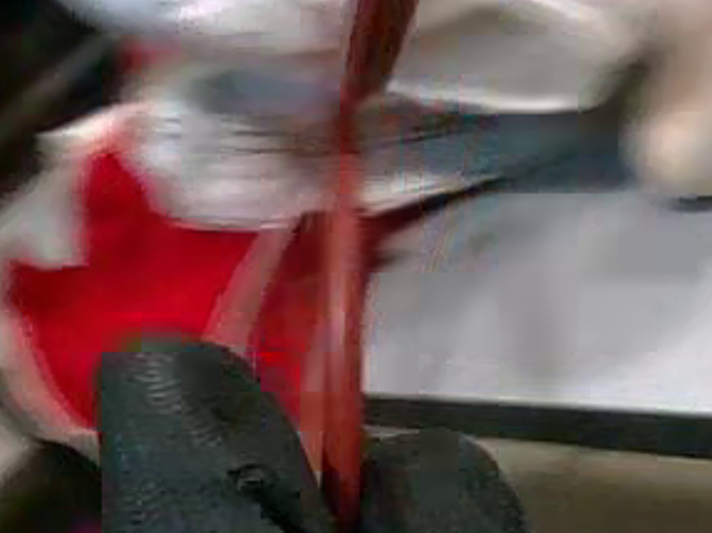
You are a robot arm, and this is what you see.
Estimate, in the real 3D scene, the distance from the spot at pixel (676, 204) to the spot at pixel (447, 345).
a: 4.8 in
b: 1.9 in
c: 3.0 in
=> c
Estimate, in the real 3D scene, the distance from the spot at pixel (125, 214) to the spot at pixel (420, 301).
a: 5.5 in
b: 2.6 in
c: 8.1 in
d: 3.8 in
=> c
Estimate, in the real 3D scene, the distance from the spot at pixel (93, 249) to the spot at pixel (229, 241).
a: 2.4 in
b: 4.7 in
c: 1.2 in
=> b
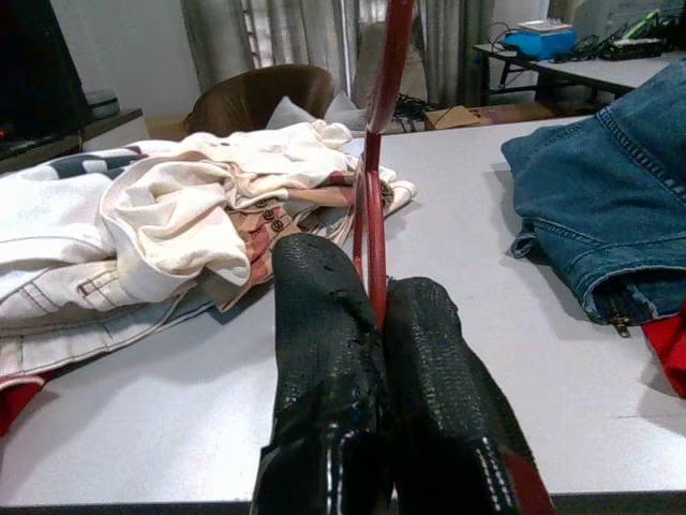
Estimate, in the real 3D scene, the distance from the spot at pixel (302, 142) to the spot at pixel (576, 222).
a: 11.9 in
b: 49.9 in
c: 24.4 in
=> a
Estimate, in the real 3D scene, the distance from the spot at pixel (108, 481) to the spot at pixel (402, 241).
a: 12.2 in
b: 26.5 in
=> a
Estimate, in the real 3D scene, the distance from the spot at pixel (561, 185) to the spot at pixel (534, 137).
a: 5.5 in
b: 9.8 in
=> a
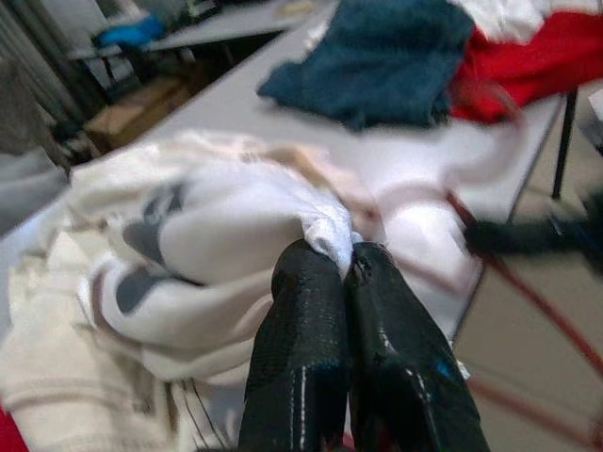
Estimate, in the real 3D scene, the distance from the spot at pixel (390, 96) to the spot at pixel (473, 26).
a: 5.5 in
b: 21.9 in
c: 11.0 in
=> a
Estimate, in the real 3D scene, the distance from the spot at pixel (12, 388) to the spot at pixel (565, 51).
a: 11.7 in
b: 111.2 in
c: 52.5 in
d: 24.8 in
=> d
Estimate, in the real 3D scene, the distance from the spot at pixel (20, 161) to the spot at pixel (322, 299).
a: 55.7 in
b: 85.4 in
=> a
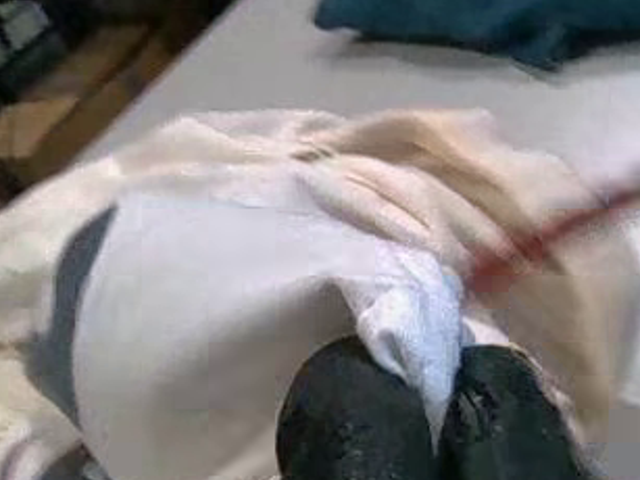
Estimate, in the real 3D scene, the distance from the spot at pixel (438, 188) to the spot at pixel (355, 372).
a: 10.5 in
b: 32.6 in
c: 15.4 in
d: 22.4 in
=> a
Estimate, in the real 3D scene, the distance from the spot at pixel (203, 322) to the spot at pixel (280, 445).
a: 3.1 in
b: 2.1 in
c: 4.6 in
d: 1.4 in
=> d
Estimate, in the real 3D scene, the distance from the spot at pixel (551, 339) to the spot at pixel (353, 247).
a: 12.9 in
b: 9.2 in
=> b
